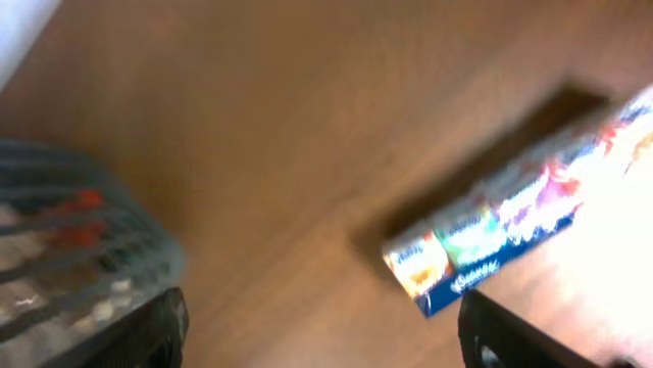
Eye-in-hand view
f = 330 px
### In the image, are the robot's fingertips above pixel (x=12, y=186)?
No.

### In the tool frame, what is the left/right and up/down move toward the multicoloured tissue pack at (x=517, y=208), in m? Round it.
Shift 0.16 meters to the right and 0.06 meters down.

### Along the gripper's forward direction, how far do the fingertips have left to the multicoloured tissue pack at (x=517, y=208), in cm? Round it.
Looks like 17 centimeters.

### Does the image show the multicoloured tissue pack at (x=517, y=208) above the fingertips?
Yes.

